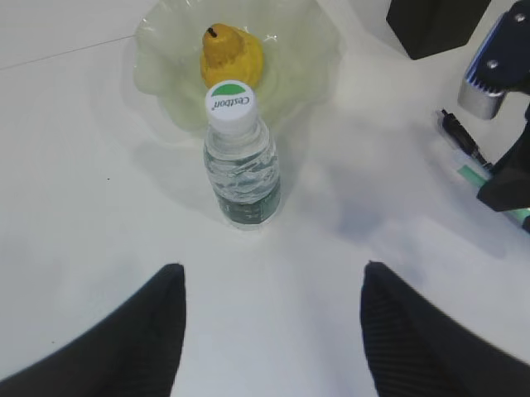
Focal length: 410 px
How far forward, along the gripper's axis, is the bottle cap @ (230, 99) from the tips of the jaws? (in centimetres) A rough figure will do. Looks like 15 centimetres.
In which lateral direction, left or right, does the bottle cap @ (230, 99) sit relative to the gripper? For the bottle cap @ (230, 99), it's left.
